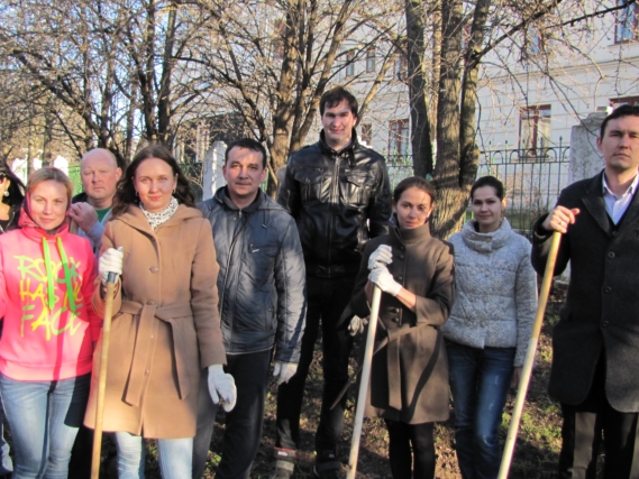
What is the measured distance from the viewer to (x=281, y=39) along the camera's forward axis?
5.66 meters

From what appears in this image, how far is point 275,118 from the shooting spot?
5778mm

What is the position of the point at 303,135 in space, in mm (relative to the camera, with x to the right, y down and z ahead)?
(-163, -1071, 5931)

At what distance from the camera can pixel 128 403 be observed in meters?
2.39

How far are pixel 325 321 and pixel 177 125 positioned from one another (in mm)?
4659

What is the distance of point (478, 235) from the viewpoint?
3009 mm

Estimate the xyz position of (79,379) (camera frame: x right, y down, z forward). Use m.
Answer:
(-1.07, 0.63, 2.55)

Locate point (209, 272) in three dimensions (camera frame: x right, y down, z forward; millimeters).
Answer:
(-489, 145, 2555)

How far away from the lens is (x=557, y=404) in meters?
4.42

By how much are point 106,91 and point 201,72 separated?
1.12 metres

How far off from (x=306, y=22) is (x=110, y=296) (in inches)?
161

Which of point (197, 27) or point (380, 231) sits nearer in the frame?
point (380, 231)

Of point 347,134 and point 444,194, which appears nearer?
point 347,134

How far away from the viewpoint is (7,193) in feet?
10.5

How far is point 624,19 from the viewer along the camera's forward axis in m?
4.89

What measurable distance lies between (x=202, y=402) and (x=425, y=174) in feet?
13.0

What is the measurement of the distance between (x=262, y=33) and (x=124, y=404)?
4.46 meters

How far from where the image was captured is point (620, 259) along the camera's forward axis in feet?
8.02

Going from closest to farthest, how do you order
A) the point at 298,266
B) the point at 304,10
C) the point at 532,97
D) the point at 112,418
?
1. the point at 112,418
2. the point at 298,266
3. the point at 304,10
4. the point at 532,97

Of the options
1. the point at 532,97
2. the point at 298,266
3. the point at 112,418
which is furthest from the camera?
the point at 532,97

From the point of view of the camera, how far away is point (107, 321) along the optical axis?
226 cm

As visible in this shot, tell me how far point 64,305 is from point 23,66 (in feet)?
14.4
